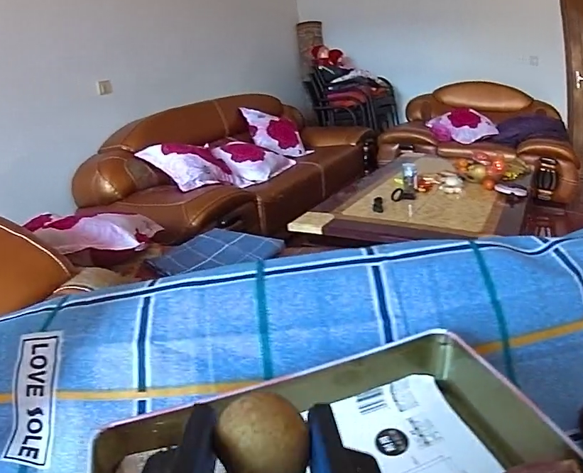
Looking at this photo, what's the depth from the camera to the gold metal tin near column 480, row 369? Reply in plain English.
Roughly 0.7 feet.
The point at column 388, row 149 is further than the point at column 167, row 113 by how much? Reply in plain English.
2.1 feet behind.
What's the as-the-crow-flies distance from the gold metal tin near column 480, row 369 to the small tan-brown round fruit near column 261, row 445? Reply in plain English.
Approximately 0.5 feet.
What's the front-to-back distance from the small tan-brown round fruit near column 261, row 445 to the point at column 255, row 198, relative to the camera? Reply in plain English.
The point at column 255, row 198 sits 6.6 feet further back.
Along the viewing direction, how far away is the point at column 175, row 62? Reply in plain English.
About 9.2 feet from the camera.
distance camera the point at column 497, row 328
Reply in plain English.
It's roughly 0.8 feet from the lens.
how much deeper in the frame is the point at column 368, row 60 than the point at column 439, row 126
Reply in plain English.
About 2.8 feet further away.
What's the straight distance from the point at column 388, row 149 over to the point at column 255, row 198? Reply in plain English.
Just about 4.8 feet.
